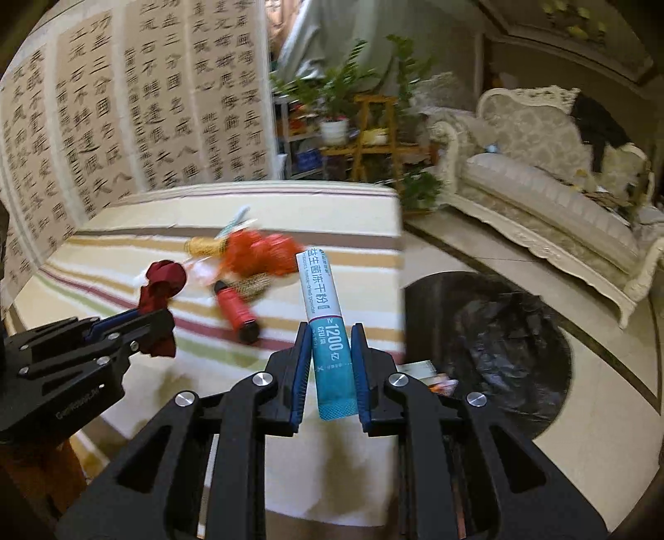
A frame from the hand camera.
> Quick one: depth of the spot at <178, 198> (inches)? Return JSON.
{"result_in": 18.3}
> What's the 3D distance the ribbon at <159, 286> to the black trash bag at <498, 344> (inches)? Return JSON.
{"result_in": 16.3}
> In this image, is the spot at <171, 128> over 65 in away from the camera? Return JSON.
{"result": false}
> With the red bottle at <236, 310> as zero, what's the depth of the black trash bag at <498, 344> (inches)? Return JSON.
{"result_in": 4.6}
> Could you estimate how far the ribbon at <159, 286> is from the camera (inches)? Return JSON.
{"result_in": 5.7}
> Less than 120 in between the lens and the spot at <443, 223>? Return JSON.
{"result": true}
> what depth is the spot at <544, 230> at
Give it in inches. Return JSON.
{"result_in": 42.4}
